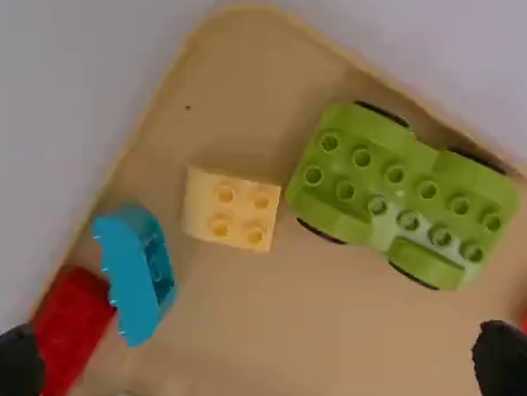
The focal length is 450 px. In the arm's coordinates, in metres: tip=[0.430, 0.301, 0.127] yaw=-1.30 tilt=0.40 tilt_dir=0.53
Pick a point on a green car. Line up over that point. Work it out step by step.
Green car: at (434, 208)
Where the gripper would land: (289, 230)
Gap right in the image: about 0.067 m
Gap up in the image: about 0.015 m
Image right, in the arm's axes = (cos(yaw), sin(yaw)) = (cos(-1.30), sin(-1.30)) = (0.267, -0.964)
Image up, in the arm's axes = (-sin(yaw), cos(yaw)) = (0.964, 0.267)
Move = gap right * image right + gap up * image up = 0.067 * (0.267, -0.964) + 0.015 * (0.964, 0.267) = (0.032, -0.061) m
New position = tip + move = (0.430, 0.301) + (0.032, -0.061) = (0.462, 0.240) m
Length of the move = sqrt(0.032^2 + (-0.061)^2) = 0.069 m
Already lined up (within 0.02 m)? 0.069 >= 0.02, so no
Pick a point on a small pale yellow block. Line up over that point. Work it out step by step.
Small pale yellow block: at (228, 209)
Where the gripper would land: (289, 230)
Gap right in the image: about -0.028 m
Gap up in the image: about 0.014 m
Image right, in the arm's axes = (cos(yaw), sin(yaw)) = (cos(-1.30), sin(-1.30)) = (0.267, -0.964)
Image up, in the arm's axes = (-sin(yaw), cos(yaw)) = (0.964, 0.267)
Move = gap right * image right + gap up * image up = -0.028 * (0.267, -0.964) + 0.014 * (0.964, 0.267) = (0.006, 0.031) m
New position = tip + move = (0.430, 0.301) + (0.006, 0.031) = (0.436, 0.332) m
Length of the move = sqrt(0.006^2 + 0.031^2) = 0.032 m
Already lined up (within 0.02 m)? 0.032 >= 0.02, so no
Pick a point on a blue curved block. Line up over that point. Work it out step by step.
Blue curved block: at (136, 263)
Where the gripper would land: (289, 230)
Gap right in the image: about -0.072 m
Gap up in the image: about -0.011 m
Image right, in the arm's axes = (cos(yaw), sin(yaw)) = (cos(-1.30), sin(-1.30)) = (0.267, -0.964)
Image up, in the arm's axes = (-sin(yaw), cos(yaw)) = (0.964, 0.267)
Move = gap right * image right + gap up * image up = -0.072 * (0.267, -0.964) + (-0.011) * (0.964, 0.267) = (-0.030, 0.066) m
New position = tip + move = (0.430, 0.301) + (-0.030, 0.066) = (0.400, 0.367) m
Length of the move = sqrt((-0.030)^2 + 0.066^2) = 0.072 m
Already lined up (within 0.02 m)? 0.072 >= 0.02, so no
